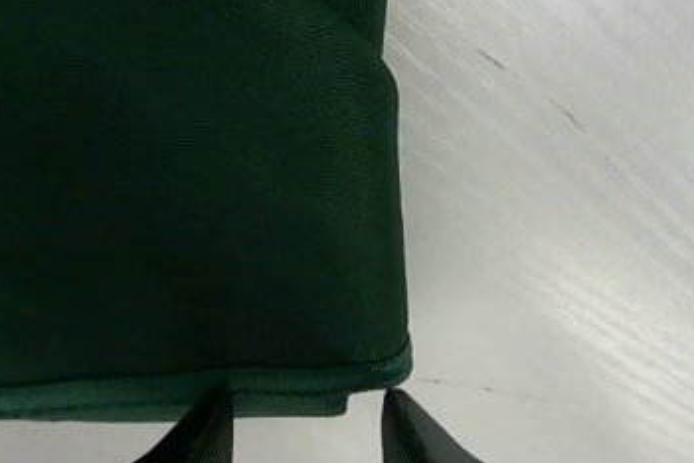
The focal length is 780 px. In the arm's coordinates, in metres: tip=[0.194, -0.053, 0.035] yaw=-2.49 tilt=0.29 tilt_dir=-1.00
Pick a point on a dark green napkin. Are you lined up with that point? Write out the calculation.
Dark green napkin: pixel (86, 80)
Going straight down, the gripper lands at: (304, 408)
Offset right in the picture: about -0.031 m
Offset up in the picture: about 0.064 m
Picture right, in the arm's axes = (cos(yaw), sin(yaw)) = (cos(-2.49), sin(-2.49)) = (-0.795, -0.606)
Picture up, in the arm's axes = (-sin(yaw), cos(yaw)) = (0.606, -0.795)
Move = offset right * picture right + offset up * picture up = -0.031 * (-0.795, -0.606) + 0.064 * (0.606, -0.795) = (0.063, -0.032) m
New position = tip + move = (0.194, -0.053) + (0.063, -0.032) = (0.257, -0.085) m
Distance to move = sqrt(0.063^2 + (-0.032)^2) = 0.071 m
Lined up (within 0.02 m)? 0.071 >= 0.02, so no
